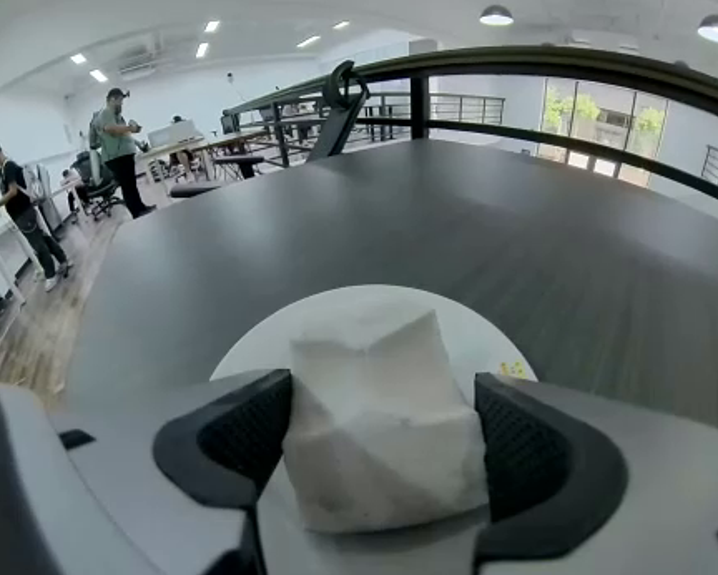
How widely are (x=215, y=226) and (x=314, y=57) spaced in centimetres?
726.7

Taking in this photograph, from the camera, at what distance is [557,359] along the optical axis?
11.6cm

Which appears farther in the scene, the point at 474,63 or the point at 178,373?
the point at 474,63

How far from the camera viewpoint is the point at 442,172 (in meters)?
0.392

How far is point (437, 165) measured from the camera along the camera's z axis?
424mm

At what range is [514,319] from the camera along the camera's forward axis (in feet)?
0.467

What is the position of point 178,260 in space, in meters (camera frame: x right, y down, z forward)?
(-0.196, -0.025, 0.244)

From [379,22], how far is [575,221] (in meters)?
5.401

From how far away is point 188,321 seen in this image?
17.3cm

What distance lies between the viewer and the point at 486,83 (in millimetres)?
4837

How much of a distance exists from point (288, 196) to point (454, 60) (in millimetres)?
676

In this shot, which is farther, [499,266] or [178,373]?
[499,266]

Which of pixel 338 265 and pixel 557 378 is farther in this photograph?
pixel 338 265

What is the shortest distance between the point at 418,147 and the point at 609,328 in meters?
0.601

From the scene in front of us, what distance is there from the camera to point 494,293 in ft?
0.533

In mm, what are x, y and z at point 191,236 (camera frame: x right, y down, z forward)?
(-210, -58, 283)

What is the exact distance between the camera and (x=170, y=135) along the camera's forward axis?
2.580 m
